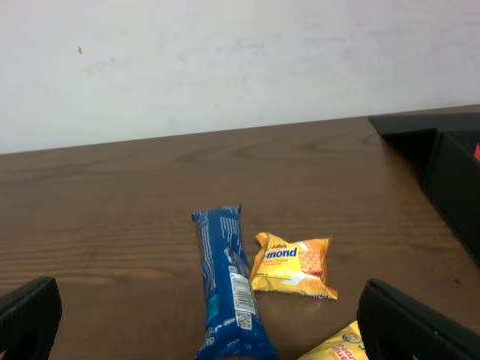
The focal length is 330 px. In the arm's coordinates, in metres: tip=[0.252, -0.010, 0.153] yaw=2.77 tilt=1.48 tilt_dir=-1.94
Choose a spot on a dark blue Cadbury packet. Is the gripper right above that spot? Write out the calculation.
Dark blue Cadbury packet: at (236, 336)
Where the gripper would land: below the picture
Gap right in the picture ≈ 0.010 m
Gap up in the picture ≈ 0.070 m
Picture right, in the arm's axes = (cos(yaw), sin(yaw)) = (cos(2.77), sin(2.77)) = (-0.932, 0.363)
Picture up, in the arm's axes = (-sin(yaw), cos(yaw)) = (-0.363, -0.932)
Move = gap right · picture right + gap up · picture up = 0.010 · (-0.932, 0.363) + 0.070 · (-0.363, -0.932) = (-0.035, -0.062) m
New position = tip + move = (0.252, -0.010) + (-0.035, -0.062) = (0.217, -0.072) m
Distance to move = √((-0.035)² + (-0.062)²) = 0.071 m
Lined up (within 0.02 m)? 0.071 ≥ 0.02, so no
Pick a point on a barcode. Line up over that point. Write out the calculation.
Barcode: at (242, 296)
Where the gripper would land: below the picture
Gap right in the picture ≈ 0.017 m
Gap up in the picture ≈ 0.098 m
Picture right, in the arm's axes = (cos(yaw), sin(yaw)) = (cos(2.77), sin(2.77)) = (-0.932, 0.363)
Picture up, in the arm's axes = (-sin(yaw), cos(yaw)) = (-0.363, -0.932)
Move = gap right · picture right + gap up · picture up = 0.017 · (-0.932, 0.363) + 0.098 · (-0.363, -0.932) = (-0.051, -0.085) m
New position = tip + move = (0.252, -0.010) + (-0.051, -0.085) = (0.201, -0.095) m
Distance to move = √((-0.051)² + (-0.085)²) = 0.099 m
Lined up before the move (within 0.02 m)? 0.099 ≥ 0.02, so no
